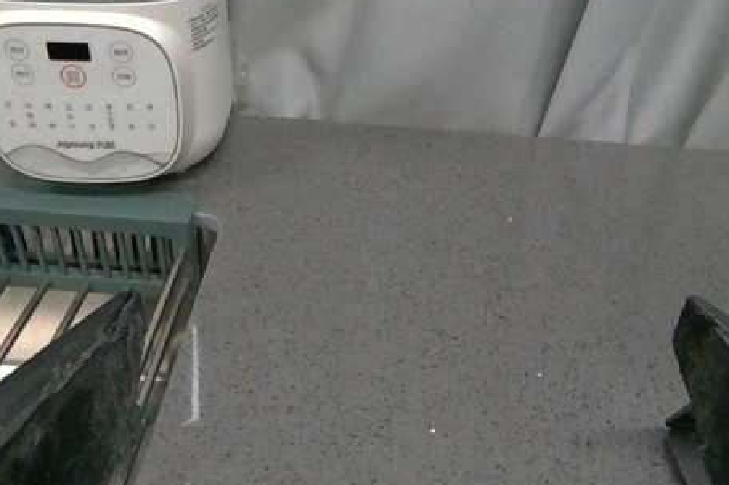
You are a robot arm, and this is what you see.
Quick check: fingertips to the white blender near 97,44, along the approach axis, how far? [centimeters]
approx. 38.1 centimeters
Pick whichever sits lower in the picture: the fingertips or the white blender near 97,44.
the fingertips
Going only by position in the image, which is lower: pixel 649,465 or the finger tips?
pixel 649,465
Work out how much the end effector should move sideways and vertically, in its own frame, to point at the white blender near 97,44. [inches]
7.5 inches to the left; 2.7 inches down
